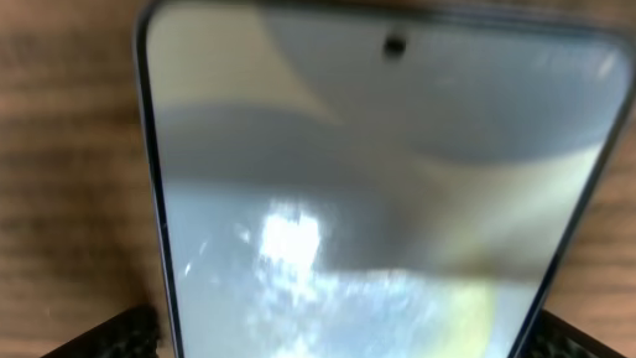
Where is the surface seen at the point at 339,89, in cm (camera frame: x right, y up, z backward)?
(0.3, 1.4, -6.4)

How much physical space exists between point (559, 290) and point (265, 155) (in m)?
0.073

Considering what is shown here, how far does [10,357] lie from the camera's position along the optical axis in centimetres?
10.5

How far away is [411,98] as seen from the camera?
0.212 feet

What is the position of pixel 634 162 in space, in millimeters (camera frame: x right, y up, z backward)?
(60, 3, -74)

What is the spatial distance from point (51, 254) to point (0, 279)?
16mm

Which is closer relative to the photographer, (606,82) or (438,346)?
(606,82)

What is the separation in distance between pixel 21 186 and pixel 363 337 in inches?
3.04

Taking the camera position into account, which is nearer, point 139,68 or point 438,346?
point 139,68

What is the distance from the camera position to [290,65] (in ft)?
0.206

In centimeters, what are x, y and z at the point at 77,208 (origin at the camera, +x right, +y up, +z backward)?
(-4.9, -0.6, -8.2)

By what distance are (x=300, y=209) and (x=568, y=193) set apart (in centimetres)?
5.0

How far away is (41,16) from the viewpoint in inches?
2.59

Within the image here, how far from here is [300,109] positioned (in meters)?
0.066

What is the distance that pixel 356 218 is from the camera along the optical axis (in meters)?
0.075

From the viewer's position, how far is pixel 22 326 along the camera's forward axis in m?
0.100

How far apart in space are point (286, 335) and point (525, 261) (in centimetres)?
5.3

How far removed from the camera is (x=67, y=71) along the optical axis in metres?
0.070

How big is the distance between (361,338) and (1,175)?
81 millimetres

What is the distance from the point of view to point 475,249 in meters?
0.078
